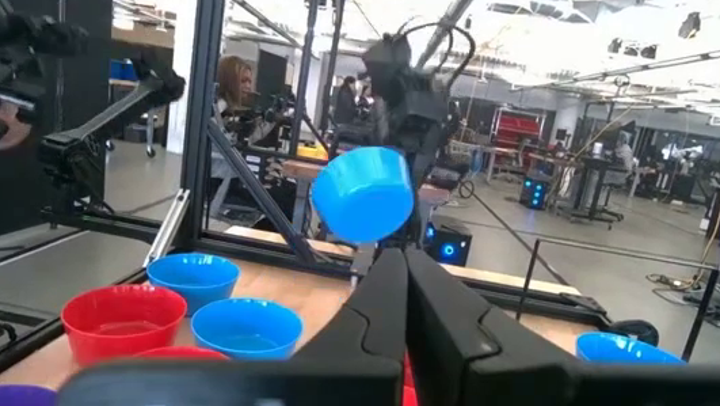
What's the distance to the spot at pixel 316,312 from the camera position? 61.4 centimeters
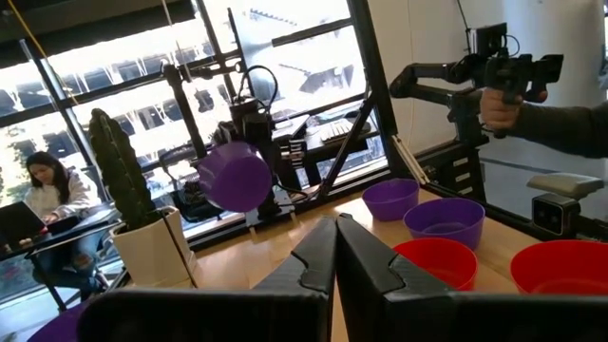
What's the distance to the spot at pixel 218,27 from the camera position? 275.0 centimeters
